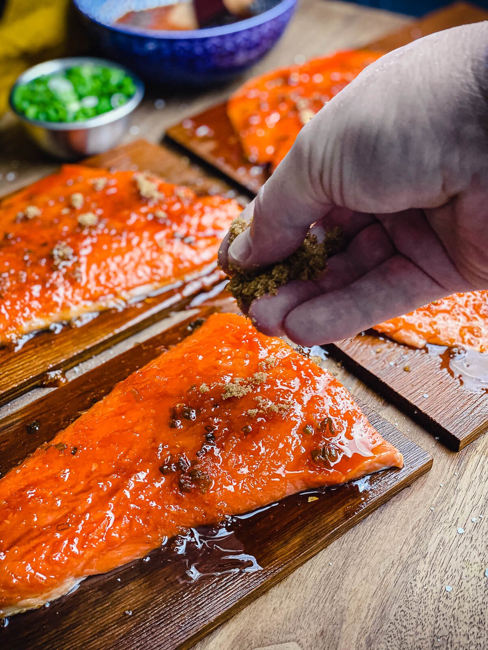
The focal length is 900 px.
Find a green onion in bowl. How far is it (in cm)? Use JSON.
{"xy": [74, 94], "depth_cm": 64.7}
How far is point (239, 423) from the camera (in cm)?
47.5
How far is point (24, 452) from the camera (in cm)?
48.7
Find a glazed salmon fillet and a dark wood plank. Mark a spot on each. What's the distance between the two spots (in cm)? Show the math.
Glazed salmon fillet: at (289, 102), depth ≈ 67.2 cm
Dark wood plank: at (218, 146), depth ≈ 64.5 cm
Difference in the image plane ≈ 6.5 cm
Depth difference = 67.2 − 64.5 = 2.7 cm
Distance = √(difference in the image plane² + depth difference²) = √(6.5² + 2.7²) = 7.0 cm
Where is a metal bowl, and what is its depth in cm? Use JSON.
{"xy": [78, 131], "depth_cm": 62.4}
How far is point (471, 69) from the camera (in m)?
0.406
